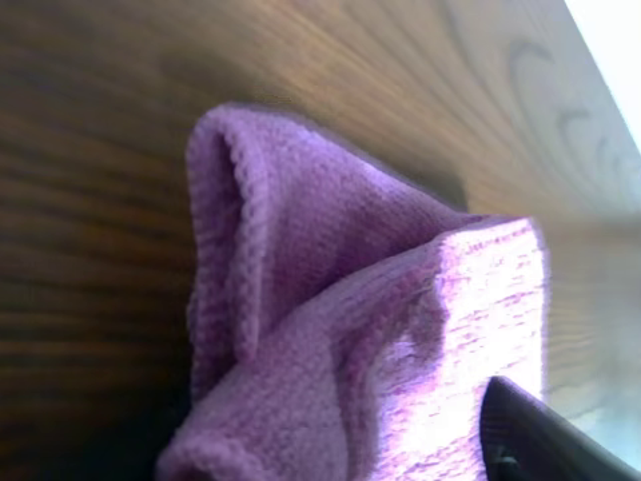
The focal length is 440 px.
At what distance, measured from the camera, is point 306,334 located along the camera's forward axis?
87mm

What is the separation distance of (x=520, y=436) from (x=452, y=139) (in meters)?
0.143

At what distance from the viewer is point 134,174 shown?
0.296 ft

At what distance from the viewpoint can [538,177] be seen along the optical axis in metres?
0.273

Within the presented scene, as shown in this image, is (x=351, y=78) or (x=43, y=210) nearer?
(x=43, y=210)

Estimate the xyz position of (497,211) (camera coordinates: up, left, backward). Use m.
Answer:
(0.015, -0.093, -0.223)

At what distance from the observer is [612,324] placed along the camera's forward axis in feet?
1.444

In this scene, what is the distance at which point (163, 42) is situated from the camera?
0.095m

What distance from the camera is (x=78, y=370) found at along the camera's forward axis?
0.082m

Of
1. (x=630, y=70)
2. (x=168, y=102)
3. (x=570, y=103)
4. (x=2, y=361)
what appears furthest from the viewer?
(x=630, y=70)

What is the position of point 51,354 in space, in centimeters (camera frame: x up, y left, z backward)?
(-2.0, 4.8, -7.9)

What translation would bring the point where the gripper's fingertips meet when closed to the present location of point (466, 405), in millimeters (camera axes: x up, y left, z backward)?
(-17, -41, -36)

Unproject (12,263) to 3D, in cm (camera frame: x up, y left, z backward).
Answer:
(-0.4, 5.2, -7.5)

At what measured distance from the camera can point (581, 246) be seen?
13.80 inches

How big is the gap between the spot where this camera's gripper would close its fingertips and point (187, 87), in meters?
0.076

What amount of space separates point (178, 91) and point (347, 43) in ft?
0.214

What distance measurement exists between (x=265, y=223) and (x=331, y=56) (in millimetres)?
72

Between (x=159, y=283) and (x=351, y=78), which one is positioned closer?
(x=159, y=283)

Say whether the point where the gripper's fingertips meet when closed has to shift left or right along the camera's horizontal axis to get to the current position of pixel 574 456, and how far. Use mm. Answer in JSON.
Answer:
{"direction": "right", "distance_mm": 32}

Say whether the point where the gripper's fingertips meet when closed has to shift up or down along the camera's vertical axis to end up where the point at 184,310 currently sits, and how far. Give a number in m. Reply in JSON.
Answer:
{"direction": "up", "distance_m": 0.018}

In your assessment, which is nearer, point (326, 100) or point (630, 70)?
point (326, 100)

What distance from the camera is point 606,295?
1.394ft

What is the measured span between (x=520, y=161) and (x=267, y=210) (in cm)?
21.0

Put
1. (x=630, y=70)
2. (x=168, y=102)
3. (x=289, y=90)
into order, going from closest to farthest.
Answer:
(x=168, y=102)
(x=289, y=90)
(x=630, y=70)

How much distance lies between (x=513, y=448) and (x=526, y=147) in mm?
227

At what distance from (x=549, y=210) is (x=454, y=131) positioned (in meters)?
0.141

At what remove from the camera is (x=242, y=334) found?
8.7cm
